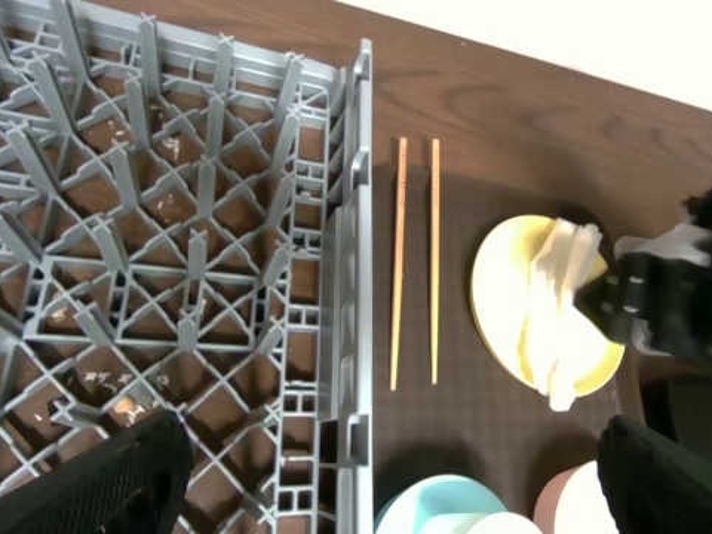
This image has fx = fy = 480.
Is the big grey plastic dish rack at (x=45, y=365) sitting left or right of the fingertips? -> left
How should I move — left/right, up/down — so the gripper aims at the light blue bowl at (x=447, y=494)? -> 1.5 inches right and 9.0 inches down
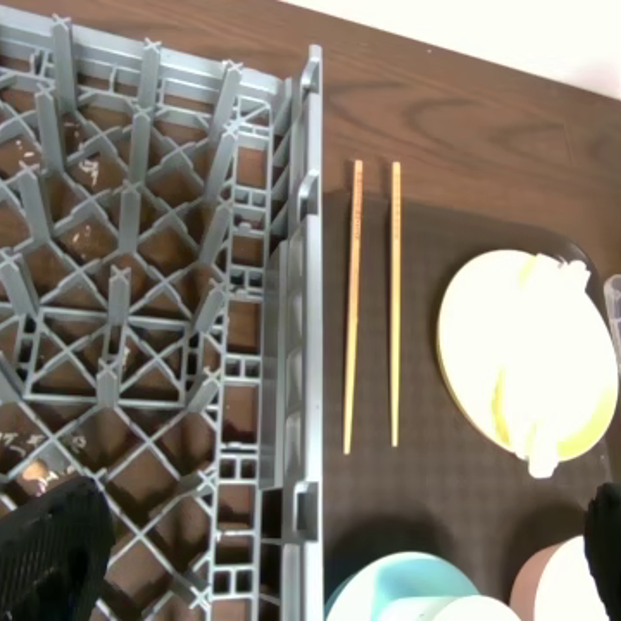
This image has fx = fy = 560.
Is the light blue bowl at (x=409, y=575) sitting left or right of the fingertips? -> right
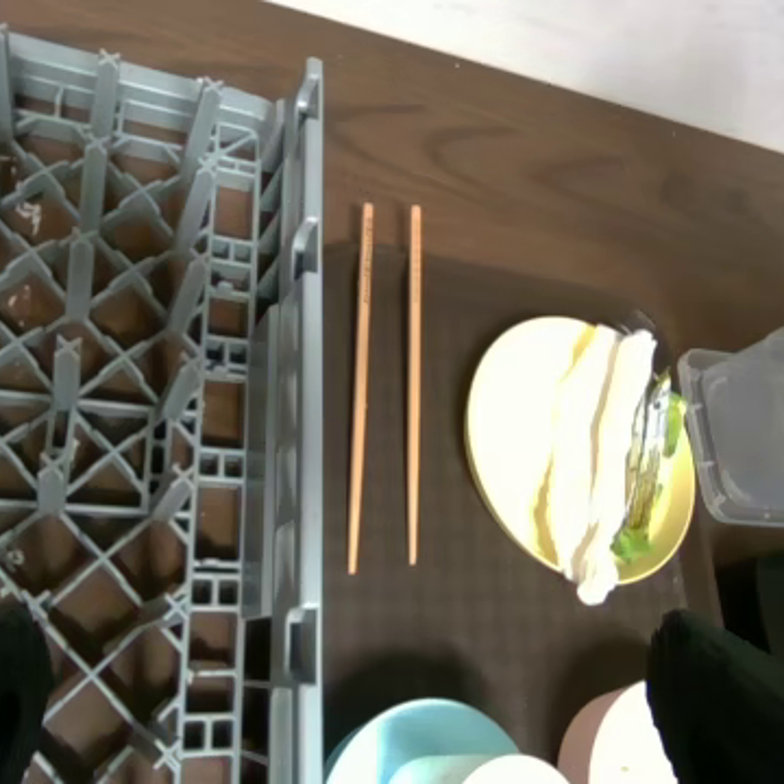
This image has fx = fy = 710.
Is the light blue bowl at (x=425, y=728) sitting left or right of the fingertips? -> right
